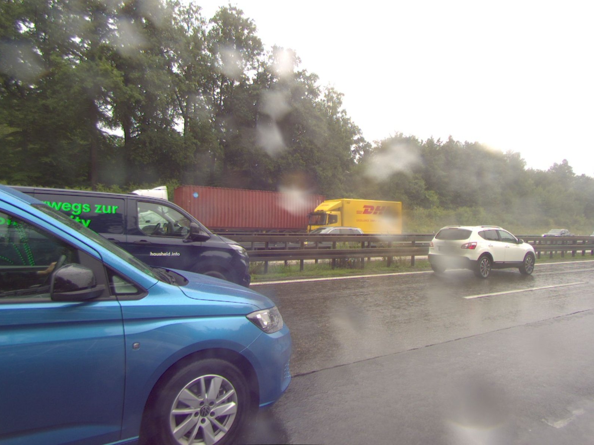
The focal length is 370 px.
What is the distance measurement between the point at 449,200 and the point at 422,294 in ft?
244

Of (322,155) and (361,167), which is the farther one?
(361,167)

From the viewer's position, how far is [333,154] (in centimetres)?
6817

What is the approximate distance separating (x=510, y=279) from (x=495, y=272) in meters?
1.20

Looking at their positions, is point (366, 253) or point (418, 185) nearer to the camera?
point (366, 253)

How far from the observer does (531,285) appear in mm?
9816

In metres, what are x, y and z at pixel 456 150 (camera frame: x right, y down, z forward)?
(34.55, -15.10, 80.65)

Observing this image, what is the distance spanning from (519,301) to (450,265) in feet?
10.0

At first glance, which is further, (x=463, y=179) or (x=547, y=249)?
(x=463, y=179)

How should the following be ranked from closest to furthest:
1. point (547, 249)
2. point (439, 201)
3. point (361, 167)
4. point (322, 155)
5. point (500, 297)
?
1. point (500, 297)
2. point (547, 249)
3. point (322, 155)
4. point (361, 167)
5. point (439, 201)

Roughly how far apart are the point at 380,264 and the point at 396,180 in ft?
185

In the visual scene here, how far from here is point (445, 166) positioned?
80513mm

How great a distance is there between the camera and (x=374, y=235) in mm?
13624

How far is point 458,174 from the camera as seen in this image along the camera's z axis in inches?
3129

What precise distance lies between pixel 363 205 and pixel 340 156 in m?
42.7

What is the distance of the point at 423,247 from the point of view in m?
12.3

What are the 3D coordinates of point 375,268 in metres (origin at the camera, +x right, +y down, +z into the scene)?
(2.78, 1.57, 13.03)

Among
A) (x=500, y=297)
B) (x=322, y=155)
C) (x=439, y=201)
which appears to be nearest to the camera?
(x=500, y=297)

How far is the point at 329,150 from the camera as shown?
62659 mm

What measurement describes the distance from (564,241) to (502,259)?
17.6 m

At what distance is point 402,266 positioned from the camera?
1401 centimetres

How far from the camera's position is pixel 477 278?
11.2 meters

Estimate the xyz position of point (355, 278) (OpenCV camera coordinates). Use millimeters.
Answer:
(2101, 1923, 13186)
